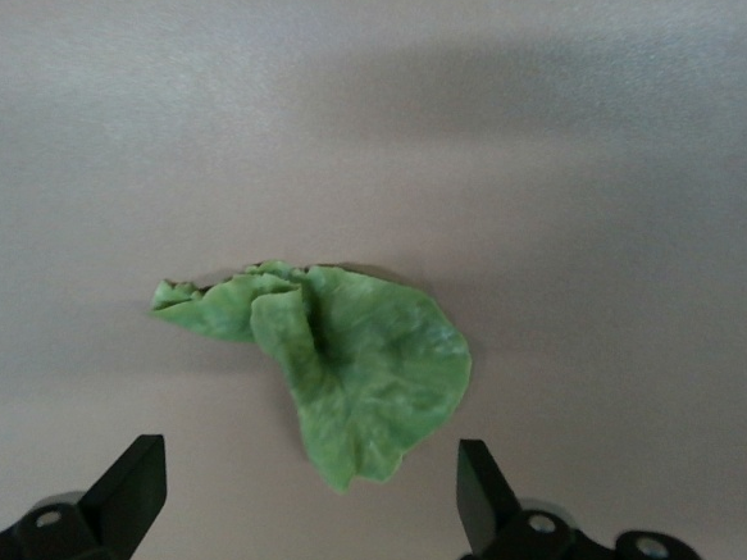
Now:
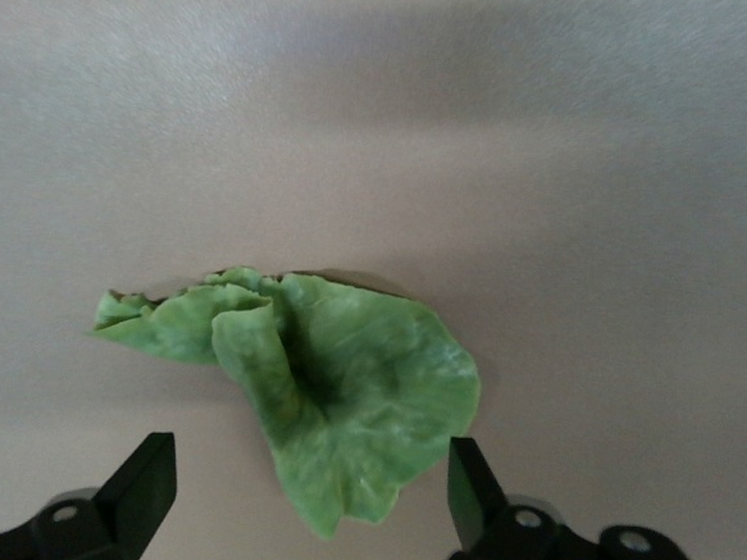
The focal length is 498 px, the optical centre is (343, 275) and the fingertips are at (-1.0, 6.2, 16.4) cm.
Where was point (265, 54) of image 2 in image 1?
[300, 91]
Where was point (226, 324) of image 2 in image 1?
[263, 305]
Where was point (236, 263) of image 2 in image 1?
[271, 257]
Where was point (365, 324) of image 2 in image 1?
[376, 307]
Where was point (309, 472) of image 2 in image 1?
[328, 432]
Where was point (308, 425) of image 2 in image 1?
[328, 392]
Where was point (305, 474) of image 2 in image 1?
[325, 434]
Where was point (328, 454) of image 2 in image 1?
[344, 418]
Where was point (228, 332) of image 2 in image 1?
[265, 311]
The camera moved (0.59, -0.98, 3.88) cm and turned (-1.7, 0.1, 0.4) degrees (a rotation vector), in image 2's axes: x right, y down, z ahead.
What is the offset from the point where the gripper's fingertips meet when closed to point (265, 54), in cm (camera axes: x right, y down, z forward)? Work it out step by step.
Match in image 1: (300, 91)
Lens distortion: small
With the camera's turn undone = (300, 91) rotated by (1.7, -0.1, -0.4) degrees = (297, 74)
Parallax in x = 297 − 265 = 32 px
Pixels from centre = 297 − 343 = -46 px
Depth = (focal length × move right − pixels from centre × move ahead) ÷ parallax = (498 × 0.59 − (-46) × 3.88) ÷ 32 = (293.82 − (-178.48)) ÷ 32 = 472.3 ÷ 32 = 14.8 cm
Right of the camera = (x − centre x) × depth ÷ focal length = (265 − 343) × 14.8 ÷ 498 = -2.3 cm
Down from the camera = (y − centre y) × depth ÷ focal length = (54 − 275) × 14.8 ÷ 498 = -6.6 cm
From the fingertips = (right, down, depth) − fingertips = (-2.3, -6.6, 14.8) − (-1.0, 6.2, 16.4) = (-1.3, -12.8, -1.6) cm
If I closed now, would that point be between the fingertips? no
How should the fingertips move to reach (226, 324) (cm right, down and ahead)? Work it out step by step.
Match in image 1: (263, 305)
Lens distortion: small
With the camera's turn undone = (263, 305) rotated by (1.7, -0.1, -0.4) degrees = (262, 291)
Parallax in x = 262 − 226 = 36 px
Pixels from centre = 262 − 343 = -81 px
Depth = (focal length × move right − pixels from centre × move ahead) ÷ parallax = (498 × 0.59 − (-81) × 3.88) ÷ 36 = (293.82 − (-314.28)) ÷ 36 = 608.1 ÷ 36 = 16.9 cm
Right of the camera = (x − centre x) × depth ÷ focal length = (226 − 343) × 16.9 ÷ 498 = -4.0 cm
Down from the camera = (y − centre y) × depth ÷ focal length = (324 − 275) × 16.9 ÷ 498 = 1.7 cm
From the fingertips = (right, down, depth) − fingertips = (-4.0, 1.7, 16.9) − (-1.0, 6.2, 16.4) = (-3.0, -4.5, 0.5) cm
If I closed now, would that point be between the fingertips? no
